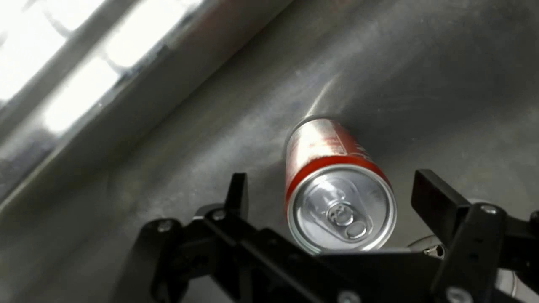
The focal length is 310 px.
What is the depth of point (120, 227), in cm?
24.7
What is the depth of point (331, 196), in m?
0.16
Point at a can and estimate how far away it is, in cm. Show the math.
Position in the image: (339, 198)
Endpoints: (285, 188), (388, 181)
Apparent span = sqrt((388 - 285)**2 + (188 - 181)**2) = 103 px
Actual span ~ 5.2 cm
Distance = focal length * actual span / apparent span = 310 * 5.2 / 103 = 15.7 cm
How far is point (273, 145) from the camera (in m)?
0.26
